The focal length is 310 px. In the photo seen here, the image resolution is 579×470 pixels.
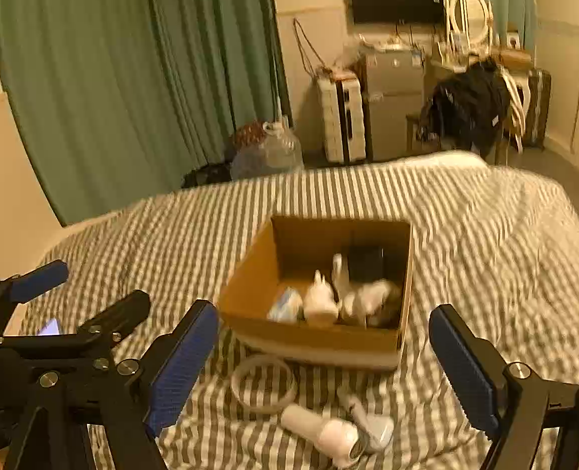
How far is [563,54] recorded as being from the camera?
1319mm

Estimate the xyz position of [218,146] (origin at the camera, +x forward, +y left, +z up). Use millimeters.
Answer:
(2405, 592, 711)

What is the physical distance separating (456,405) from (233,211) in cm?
58.2

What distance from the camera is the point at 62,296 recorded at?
56.5cm

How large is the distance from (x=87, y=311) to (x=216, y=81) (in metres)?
2.054

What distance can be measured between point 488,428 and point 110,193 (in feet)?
5.692

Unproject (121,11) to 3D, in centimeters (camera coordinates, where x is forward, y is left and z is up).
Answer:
(143.9, 120.4, 147.5)

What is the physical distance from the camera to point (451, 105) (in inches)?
48.05

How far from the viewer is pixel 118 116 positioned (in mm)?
1521

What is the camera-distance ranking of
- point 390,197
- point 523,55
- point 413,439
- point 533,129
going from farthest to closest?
1. point 533,129
2. point 523,55
3. point 390,197
4. point 413,439

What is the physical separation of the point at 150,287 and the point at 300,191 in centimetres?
40.1

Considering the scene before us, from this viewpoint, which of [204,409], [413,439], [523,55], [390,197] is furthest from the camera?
[523,55]

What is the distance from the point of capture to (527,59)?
1478 millimetres

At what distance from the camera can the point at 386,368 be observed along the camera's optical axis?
35.6 centimetres

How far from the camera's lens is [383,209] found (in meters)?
0.622

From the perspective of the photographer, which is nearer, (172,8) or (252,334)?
(252,334)

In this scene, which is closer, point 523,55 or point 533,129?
point 523,55

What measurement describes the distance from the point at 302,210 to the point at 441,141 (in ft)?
3.592

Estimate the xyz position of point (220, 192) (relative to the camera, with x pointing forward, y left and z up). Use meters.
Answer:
(0.759, 0.175, 0.105)

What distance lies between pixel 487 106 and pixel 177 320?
1.500 metres

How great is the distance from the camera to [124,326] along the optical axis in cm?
18.8

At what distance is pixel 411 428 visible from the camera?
0.294 metres
